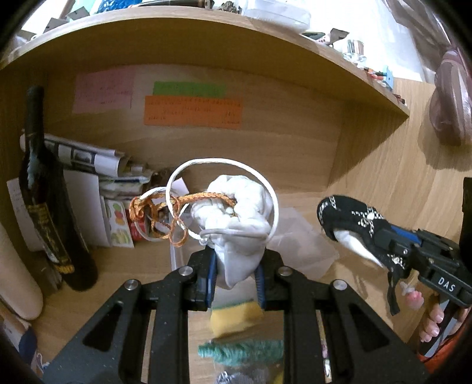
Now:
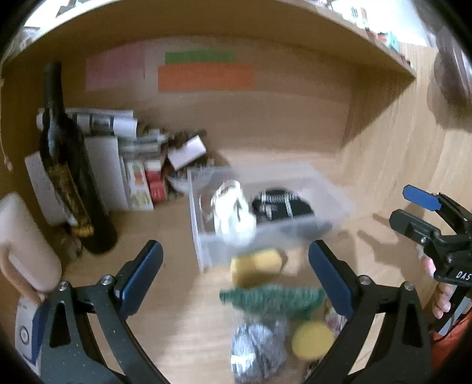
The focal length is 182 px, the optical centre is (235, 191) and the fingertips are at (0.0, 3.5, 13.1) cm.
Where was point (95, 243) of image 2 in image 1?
[76, 277]
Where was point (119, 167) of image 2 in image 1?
[99, 204]
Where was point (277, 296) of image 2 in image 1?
[255, 348]
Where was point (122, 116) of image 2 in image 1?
[104, 153]
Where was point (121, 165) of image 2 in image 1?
[102, 202]
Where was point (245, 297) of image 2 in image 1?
[225, 351]
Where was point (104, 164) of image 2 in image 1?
[84, 200]
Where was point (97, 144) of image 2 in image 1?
[77, 179]
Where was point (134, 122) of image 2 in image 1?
[116, 160]
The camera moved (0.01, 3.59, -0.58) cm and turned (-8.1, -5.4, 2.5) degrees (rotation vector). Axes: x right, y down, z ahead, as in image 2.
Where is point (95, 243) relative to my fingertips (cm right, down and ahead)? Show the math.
In image 1: (76, 277)
Lens distortion: too large to triangulate
Depth by eye ≈ 21.0 cm
Right of the camera ≈ -21.6 cm
Down from the camera ≈ 8.1 cm
From the fingertips = (right, down, depth) − fingertips = (-21.6, 8.1, 21.0) − (0.0, 3.5, 13.1) = (-21.6, 4.6, 7.9) cm
Is that point where the fingertips would close? no
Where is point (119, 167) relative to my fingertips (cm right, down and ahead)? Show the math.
In image 1: (99, 204)
Lens distortion: too large to triangulate
Depth by eye ≈ 25.0 cm
Right of the camera ≈ -18.9 cm
Down from the camera ≈ -3.8 cm
From the fingertips = (right, down, depth) − fingertips = (-18.9, -3.8, 25.0) − (0.0, 3.5, 13.1) = (-18.9, -7.3, 11.9) cm
Is that point where the fingertips would close? no
